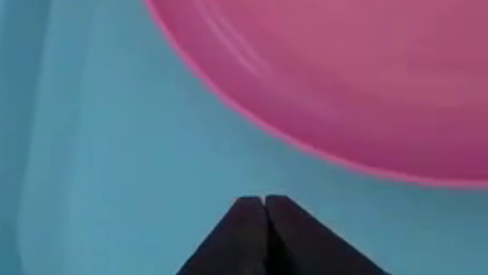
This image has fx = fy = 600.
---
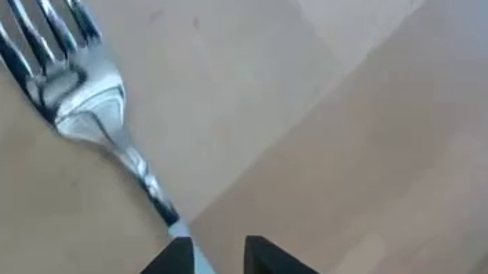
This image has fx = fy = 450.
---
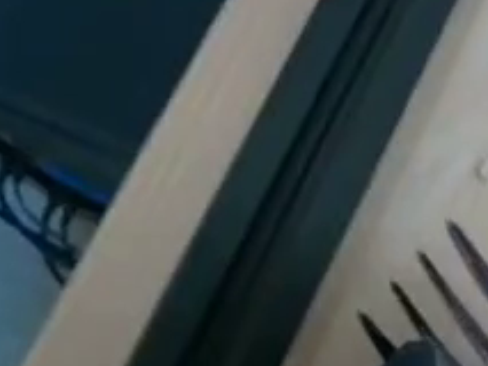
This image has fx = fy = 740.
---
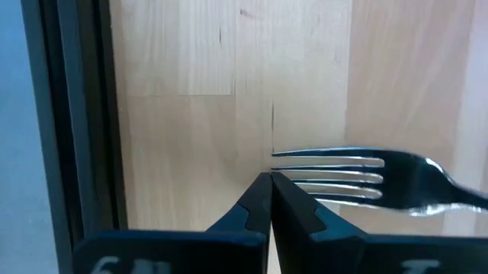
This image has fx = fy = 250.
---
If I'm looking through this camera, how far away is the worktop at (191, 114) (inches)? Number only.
4.2
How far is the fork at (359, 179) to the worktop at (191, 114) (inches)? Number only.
3.1
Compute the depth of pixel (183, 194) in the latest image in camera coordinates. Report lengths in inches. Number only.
4.5
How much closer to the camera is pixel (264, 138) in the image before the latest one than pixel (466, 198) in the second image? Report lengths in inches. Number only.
3.0
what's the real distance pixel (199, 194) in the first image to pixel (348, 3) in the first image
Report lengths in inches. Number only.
3.9
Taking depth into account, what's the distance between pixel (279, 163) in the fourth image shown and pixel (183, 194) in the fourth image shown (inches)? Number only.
1.8
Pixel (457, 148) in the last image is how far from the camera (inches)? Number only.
4.1
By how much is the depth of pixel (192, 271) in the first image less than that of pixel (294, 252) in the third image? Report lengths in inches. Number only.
1.5
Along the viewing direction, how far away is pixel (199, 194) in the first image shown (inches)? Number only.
10.1
